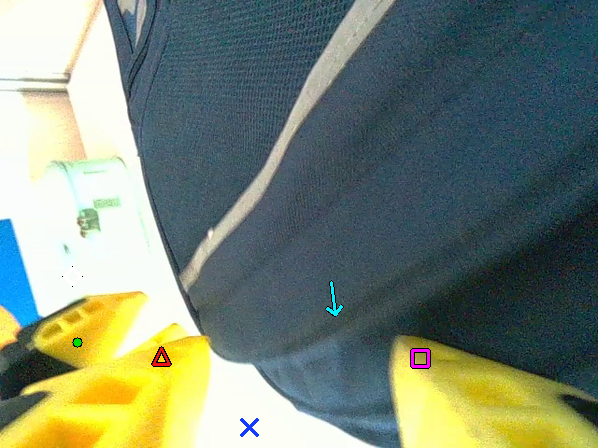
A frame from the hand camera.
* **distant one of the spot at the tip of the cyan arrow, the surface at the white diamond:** surface at the white diamond
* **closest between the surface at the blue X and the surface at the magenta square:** surface at the magenta square
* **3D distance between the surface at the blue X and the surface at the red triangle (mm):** 426
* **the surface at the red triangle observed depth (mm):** 79
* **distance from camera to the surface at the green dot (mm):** 215
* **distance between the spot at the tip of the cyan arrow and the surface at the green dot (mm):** 180
